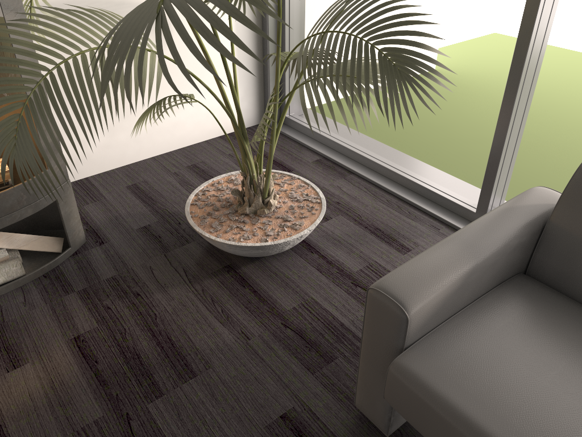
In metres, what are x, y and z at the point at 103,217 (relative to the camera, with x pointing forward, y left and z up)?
(2.47, 0.92, -0.09)

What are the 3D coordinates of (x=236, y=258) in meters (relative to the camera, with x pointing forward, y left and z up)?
(2.21, 0.24, -0.26)

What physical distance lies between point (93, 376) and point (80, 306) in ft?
1.19

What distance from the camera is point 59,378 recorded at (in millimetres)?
1673

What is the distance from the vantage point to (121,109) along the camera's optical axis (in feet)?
9.07

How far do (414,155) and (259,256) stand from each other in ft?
4.29

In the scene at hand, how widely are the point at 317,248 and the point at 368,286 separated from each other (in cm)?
32

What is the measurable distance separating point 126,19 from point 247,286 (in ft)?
3.77

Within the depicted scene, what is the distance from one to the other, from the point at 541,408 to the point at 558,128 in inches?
108

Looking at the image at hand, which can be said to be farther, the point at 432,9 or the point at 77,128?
the point at 432,9

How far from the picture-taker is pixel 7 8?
1.69 metres

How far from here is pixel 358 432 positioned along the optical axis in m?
1.51

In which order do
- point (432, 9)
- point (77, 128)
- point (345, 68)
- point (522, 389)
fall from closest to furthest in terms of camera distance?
point (522, 389)
point (345, 68)
point (77, 128)
point (432, 9)

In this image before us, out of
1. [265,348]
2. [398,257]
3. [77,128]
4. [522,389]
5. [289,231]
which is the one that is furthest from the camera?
[77,128]

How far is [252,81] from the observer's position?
324cm

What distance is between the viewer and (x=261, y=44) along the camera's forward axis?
3160 millimetres

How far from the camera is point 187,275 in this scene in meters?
2.11

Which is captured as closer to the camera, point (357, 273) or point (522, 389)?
point (522, 389)

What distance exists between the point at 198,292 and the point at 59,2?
4.95ft

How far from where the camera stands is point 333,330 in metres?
1.85

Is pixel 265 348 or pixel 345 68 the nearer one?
pixel 345 68

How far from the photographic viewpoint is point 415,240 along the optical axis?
91.3 inches

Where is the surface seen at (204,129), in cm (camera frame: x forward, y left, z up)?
(316, 54, 44)
